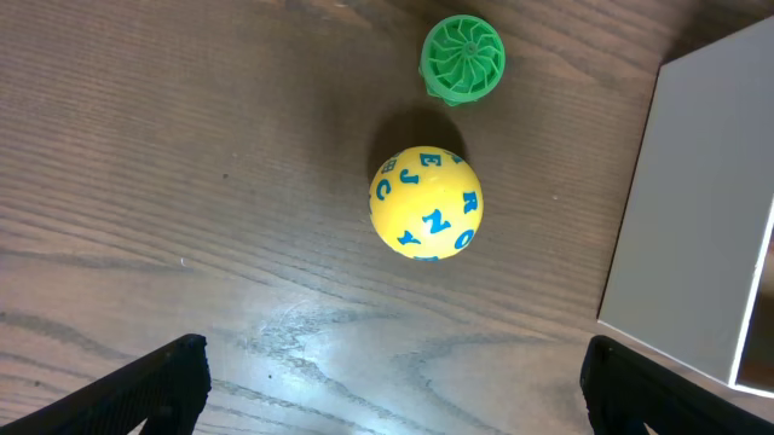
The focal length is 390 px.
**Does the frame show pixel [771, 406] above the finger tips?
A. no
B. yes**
A

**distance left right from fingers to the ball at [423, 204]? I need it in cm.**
right 1.8cm

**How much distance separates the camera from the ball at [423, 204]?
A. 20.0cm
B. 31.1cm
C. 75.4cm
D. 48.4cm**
A

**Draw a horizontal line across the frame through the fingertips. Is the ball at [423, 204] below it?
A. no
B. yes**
A

